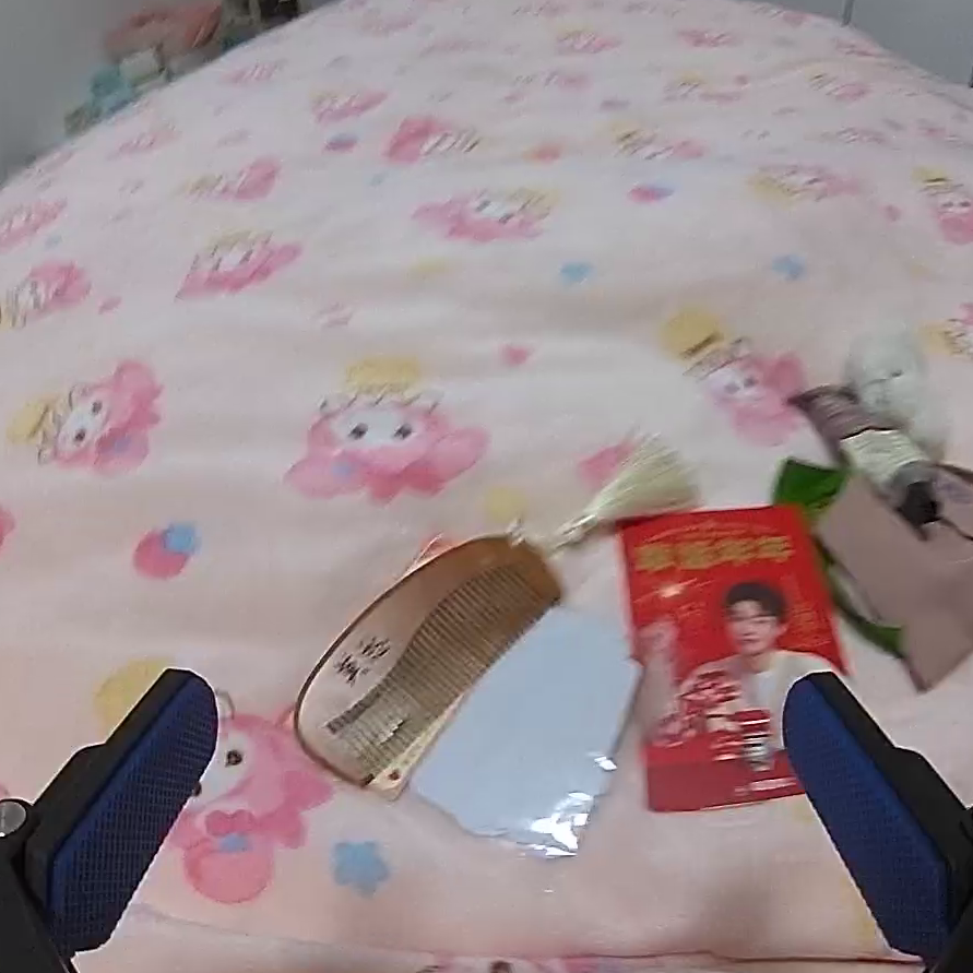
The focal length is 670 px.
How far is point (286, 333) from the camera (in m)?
0.362
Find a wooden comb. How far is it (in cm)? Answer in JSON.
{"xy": [416, 662], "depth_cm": 25.1}
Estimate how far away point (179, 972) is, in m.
0.164
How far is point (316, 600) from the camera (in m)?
0.263
